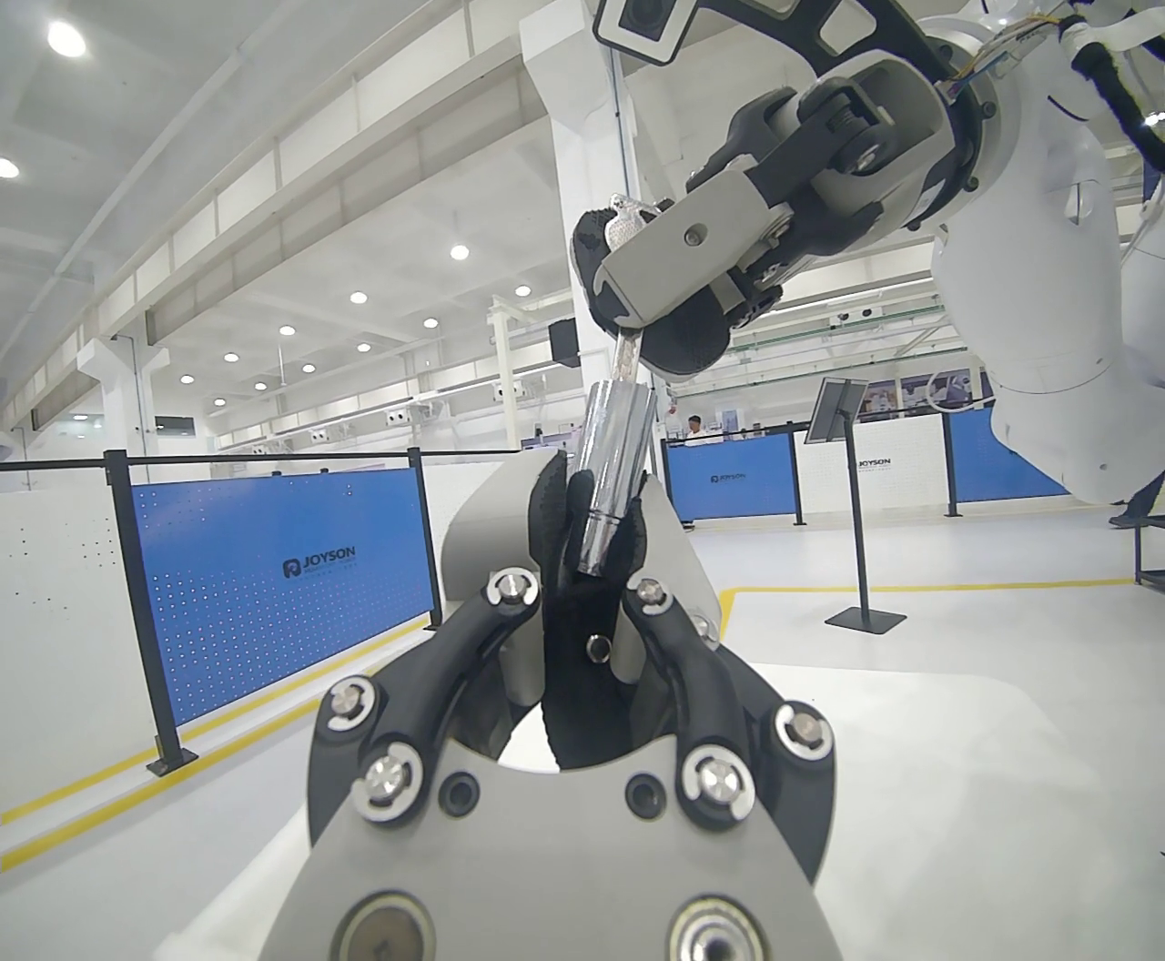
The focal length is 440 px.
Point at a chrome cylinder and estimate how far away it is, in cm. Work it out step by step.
Pixel: (616, 429)
Edge pixels: (587, 573), (627, 379)
Size in the image = sqrt((627 - 587)^2 + (573 - 379)^2) = 198 px
Physical size: about 5.1 cm
Distance from the camera = focal length * physical size / size in the image = 440 * 5.1 / 198 = 11.3 cm
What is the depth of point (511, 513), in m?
0.10
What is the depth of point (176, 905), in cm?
93.5
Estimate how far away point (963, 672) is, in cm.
156.0
